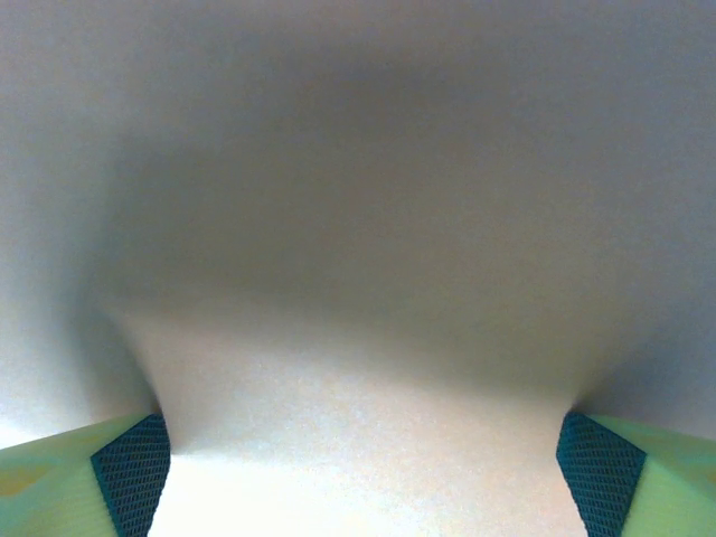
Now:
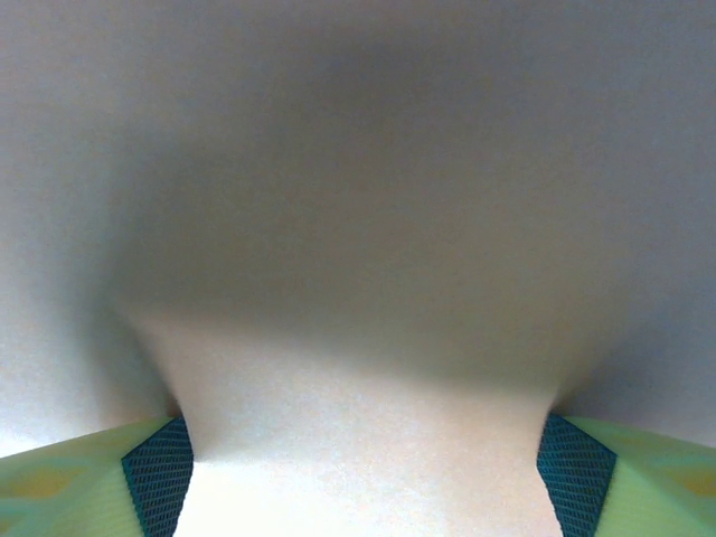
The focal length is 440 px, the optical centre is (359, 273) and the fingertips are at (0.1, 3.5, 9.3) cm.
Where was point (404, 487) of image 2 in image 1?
[410, 484]
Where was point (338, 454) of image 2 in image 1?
[335, 450]
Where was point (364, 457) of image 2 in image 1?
[364, 453]
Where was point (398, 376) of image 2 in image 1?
[401, 380]
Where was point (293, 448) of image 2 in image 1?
[284, 443]
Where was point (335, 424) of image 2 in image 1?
[331, 422]
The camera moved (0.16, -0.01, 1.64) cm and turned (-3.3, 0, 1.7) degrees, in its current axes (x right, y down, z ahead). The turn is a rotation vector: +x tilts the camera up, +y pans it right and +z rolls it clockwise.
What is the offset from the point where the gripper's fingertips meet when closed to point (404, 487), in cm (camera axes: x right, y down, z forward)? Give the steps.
Same point in image 1: (410, 484)
Lens distortion: small
Without the rotation = (410, 484) rotated by (3.3, 0, -1.7) degrees = (414, 452)
Parallax in y = 452 - 487 = -35 px
Pixels from centre = 452 - 273 = 179 px
Depth = (focal length · move down - pixels from centre · move ahead) / parallax = (440 · (-0.01) - 179 · 1.64) / (-35) = (-4.4 - 293.56) / (-35) = -297.96 / (-35) = 8.5 cm
Right of the camera = (x - centre x) · depth / focal length = (404 - 359) · 8.5 / 440 = 0.9 cm
Down from the camera = (y - centre y) · depth / focal length = (487 - 273) · 8.5 / 440 = 4.1 cm
From the fingertips = (right, down, depth) - fingertips = (0.9, 4.1, 8.5) - (0.1, 3.5, 9.3) = (0.8, 0.6, -0.8) cm
Between the fingers? yes
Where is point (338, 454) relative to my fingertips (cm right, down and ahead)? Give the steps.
Same point in image 1: (335, 450)
Lens distortion: small
Without the rotation = (335, 450) rotated by (3.3, 0, -1.7) degrees = (340, 422)
Parallax in y = 422 - 454 = -32 px
Pixels from centre = 422 - 273 = 149 px
Depth = (focal length · move down - pixels from centre · move ahead) / parallax = (440 · (-0.01) - 149 · 1.64) / (-32) = (-4.4 - 244.36) / (-32) = -248.76 / (-32) = 7.8 cm
Right of the camera = (x - centre x) · depth / focal length = (338 - 359) · 7.8 / 440 = -0.4 cm
Down from the camera = (y - centre y) · depth / focal length = (454 - 273) · 7.8 / 440 = 3.2 cm
From the fingertips = (right, down, depth) - fingertips = (-0.4, 3.2, 7.8) - (0.1, 3.5, 9.3) = (-0.5, -0.3, -1.5) cm
Between the fingers? yes
